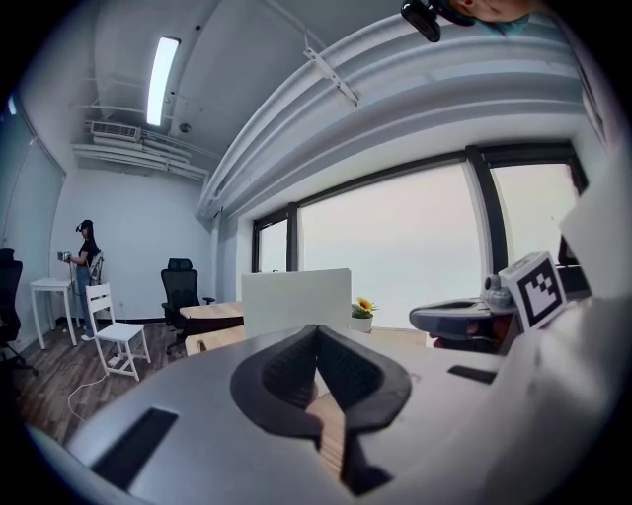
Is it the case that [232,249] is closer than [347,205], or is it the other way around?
[347,205]

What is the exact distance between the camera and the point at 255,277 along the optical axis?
24.6 cm

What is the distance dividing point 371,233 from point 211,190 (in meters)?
1.967

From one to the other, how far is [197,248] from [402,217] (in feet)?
10.617

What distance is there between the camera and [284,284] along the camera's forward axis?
0.269 meters

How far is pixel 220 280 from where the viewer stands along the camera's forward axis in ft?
7.975

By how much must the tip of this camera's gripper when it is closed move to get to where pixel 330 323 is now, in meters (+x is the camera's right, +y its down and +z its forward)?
(0.027, 0.108, 0.209)

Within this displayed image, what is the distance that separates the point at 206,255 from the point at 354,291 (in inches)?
110.51

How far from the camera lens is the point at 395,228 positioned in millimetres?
1029

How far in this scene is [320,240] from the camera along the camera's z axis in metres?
1.503

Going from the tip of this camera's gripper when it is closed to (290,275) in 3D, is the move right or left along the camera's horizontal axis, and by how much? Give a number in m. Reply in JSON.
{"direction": "left", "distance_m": 0.053}

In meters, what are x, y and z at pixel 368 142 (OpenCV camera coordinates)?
(0.355, -0.721, 0.819)

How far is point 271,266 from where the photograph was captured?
2.069m

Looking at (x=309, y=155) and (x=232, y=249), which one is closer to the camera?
(x=309, y=155)

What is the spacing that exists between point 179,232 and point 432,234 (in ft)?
11.653

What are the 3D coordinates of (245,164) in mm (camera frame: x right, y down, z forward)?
(-673, -856, 1252)

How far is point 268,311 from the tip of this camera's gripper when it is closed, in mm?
177

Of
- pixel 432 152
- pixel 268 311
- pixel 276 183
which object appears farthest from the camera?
pixel 276 183

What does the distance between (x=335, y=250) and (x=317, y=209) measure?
1.638 ft

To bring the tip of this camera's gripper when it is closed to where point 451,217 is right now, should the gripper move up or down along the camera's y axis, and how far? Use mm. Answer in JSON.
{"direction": "up", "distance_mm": 283}

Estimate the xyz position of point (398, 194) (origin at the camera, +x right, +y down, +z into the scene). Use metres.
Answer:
(0.642, -0.441, 1.018)

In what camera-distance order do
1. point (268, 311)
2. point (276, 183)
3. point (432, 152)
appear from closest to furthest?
point (268, 311)
point (432, 152)
point (276, 183)

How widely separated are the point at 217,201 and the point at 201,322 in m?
1.891

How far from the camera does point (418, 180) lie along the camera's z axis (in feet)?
3.013

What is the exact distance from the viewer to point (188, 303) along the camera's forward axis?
159.9cm

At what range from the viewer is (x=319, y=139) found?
103.0 centimetres

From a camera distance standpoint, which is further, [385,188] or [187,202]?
[187,202]
